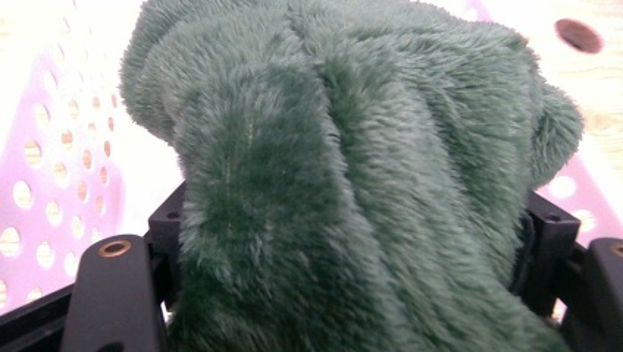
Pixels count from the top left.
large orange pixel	not in this picture
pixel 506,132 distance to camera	0.065 m
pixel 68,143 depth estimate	0.128 m
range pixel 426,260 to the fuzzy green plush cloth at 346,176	0.022 m
